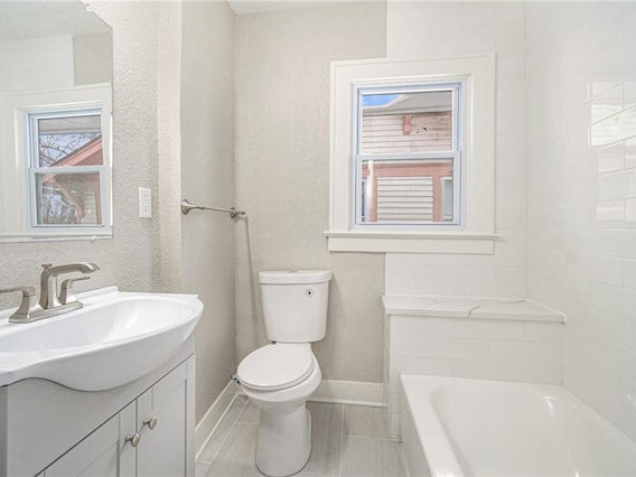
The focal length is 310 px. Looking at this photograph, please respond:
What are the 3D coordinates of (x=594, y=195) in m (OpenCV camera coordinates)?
(1.09, -0.17, 1.28)

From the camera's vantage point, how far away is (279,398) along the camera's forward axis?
1.24m

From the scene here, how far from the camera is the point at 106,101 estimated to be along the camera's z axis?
3.59 ft

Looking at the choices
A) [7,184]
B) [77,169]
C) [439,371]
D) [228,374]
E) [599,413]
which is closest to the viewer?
[7,184]

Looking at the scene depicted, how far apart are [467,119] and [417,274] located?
97 cm

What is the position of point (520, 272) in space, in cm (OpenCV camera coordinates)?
(115, 19, 181)

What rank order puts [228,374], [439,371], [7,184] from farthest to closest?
[228,374], [439,371], [7,184]

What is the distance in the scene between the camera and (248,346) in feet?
6.52

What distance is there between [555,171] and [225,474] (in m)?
2.08

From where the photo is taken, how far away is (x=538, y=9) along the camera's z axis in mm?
1667

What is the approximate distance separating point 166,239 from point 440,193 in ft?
5.19

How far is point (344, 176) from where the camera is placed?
6.27 feet

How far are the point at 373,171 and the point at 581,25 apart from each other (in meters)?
1.09

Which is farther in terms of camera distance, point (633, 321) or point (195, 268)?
point (195, 268)

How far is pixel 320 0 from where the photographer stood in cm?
186

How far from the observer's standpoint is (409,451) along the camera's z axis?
4.48 feet

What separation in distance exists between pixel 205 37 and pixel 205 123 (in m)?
0.44

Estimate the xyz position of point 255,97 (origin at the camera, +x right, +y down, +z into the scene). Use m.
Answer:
(-0.41, -0.91, 1.96)

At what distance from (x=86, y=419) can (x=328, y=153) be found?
5.53 feet

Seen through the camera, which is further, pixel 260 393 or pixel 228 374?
pixel 228 374

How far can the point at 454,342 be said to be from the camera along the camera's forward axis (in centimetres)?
155

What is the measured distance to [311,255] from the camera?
6.38 feet
